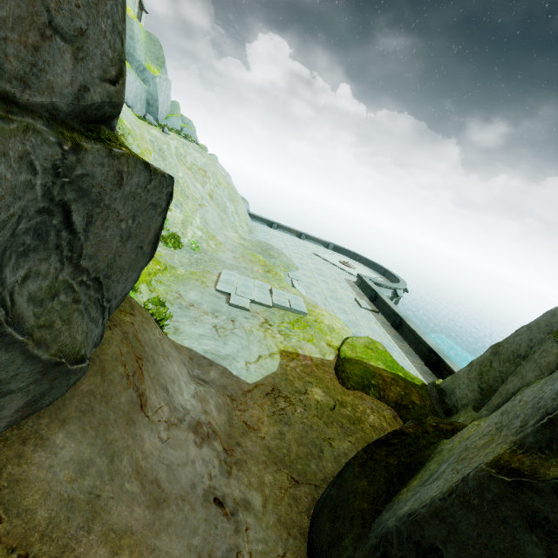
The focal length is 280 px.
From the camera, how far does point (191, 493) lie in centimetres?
370

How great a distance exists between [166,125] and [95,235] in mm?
28513

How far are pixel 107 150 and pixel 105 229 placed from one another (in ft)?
2.01

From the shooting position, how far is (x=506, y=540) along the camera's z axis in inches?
96.3

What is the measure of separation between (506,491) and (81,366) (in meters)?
3.84

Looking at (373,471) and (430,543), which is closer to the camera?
(430,543)

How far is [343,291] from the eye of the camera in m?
20.1

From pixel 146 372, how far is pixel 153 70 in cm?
2993

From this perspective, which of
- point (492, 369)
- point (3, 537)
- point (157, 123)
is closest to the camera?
point (3, 537)

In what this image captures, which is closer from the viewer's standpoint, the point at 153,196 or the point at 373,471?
the point at 153,196

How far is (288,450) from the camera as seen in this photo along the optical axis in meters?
5.68

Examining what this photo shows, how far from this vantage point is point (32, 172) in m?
1.46

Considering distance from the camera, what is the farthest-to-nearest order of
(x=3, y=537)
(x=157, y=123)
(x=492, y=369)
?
(x=157, y=123) → (x=492, y=369) → (x=3, y=537)

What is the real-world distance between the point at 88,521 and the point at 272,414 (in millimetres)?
4285

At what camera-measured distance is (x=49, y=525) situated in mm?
2230

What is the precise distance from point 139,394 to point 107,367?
1.97 ft

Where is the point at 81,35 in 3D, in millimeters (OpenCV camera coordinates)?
(-1073, -1325, 1517)

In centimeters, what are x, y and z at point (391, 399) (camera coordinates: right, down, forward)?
(345, 372, 859)

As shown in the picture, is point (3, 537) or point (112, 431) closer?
point (3, 537)

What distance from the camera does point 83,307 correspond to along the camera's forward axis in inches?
91.1

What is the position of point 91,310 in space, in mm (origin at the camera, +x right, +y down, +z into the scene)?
(-1664, 282, 2471)

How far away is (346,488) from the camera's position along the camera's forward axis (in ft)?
14.3

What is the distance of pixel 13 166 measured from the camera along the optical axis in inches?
51.4
